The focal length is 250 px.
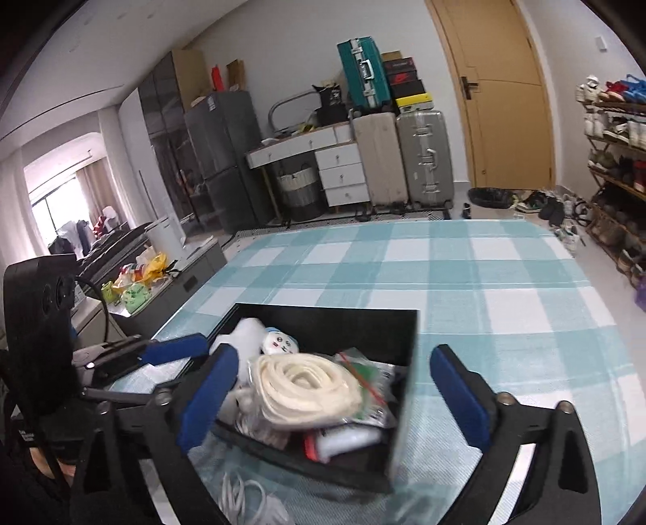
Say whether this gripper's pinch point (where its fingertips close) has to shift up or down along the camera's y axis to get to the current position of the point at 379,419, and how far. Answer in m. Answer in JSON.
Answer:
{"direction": "down", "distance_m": 0.057}

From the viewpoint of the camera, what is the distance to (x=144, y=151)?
208.2 cm

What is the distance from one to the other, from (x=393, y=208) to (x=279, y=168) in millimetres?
1175

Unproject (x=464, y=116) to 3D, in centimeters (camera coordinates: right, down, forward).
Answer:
(108.3, -136.1, 152.6)

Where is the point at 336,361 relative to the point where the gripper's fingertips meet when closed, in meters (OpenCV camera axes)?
(0.001, 0.034, 0.077)

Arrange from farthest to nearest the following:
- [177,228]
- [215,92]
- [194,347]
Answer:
[215,92] > [177,228] > [194,347]

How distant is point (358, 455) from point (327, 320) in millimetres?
110

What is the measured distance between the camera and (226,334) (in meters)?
0.215

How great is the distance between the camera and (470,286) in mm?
280

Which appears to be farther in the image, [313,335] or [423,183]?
[423,183]

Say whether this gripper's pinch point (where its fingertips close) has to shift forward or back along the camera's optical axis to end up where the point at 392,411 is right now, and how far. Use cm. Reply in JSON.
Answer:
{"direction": "forward", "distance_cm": 2.2}

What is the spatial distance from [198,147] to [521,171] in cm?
304.0

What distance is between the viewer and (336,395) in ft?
0.467

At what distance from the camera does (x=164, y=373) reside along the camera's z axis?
267 mm

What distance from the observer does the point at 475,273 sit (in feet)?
0.979

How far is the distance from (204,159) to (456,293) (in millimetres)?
2513

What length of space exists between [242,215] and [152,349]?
91.03 inches

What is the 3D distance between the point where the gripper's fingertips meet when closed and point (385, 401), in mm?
66

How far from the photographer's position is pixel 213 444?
0.574ft

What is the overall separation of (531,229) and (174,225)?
4.260 ft

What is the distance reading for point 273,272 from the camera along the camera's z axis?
1.441 ft

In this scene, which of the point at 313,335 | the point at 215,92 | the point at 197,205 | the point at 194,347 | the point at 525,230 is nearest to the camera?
the point at 194,347

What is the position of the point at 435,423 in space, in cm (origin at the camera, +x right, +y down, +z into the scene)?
(7.8, 11.2, 15.8)

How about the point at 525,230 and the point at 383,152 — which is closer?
the point at 525,230

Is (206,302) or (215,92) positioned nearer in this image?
(206,302)

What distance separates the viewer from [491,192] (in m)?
1.004

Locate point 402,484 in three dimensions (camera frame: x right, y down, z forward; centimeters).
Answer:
(4.7, 14.3, 12.4)
